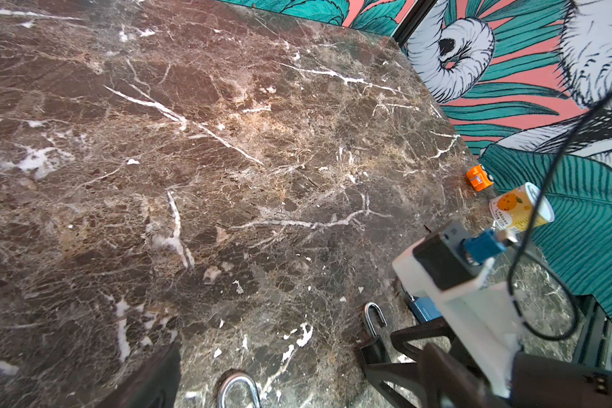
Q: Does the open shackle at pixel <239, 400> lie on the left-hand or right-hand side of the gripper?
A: left
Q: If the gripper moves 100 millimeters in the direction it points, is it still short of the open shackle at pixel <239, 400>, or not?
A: no
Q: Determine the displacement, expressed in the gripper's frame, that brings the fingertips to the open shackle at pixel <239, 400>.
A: left: 43 millimeters, down: 118 millimeters, forward: 51 millimeters
